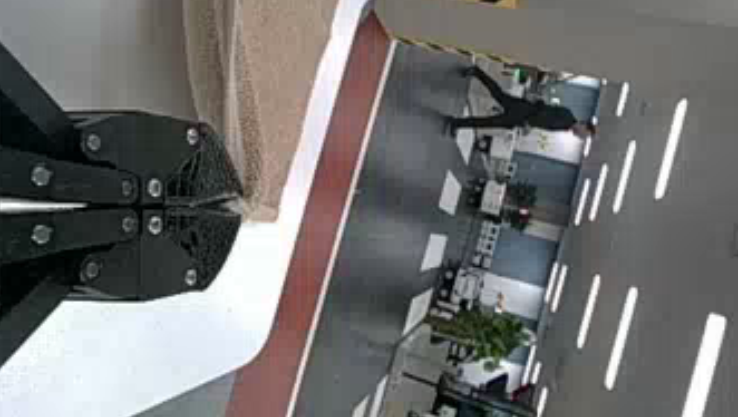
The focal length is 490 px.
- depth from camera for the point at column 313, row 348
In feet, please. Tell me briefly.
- Estimated at 11.1 feet.
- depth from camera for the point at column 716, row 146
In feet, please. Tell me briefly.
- Estimated at 14.5 feet.
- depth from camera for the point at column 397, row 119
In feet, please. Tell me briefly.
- Estimated at 12.6 feet.
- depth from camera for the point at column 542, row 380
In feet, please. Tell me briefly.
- Estimated at 35.4 feet.
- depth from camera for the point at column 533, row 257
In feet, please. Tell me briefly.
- Estimated at 49.2 feet.
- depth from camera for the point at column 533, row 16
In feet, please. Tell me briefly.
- Estimated at 7.2 feet.
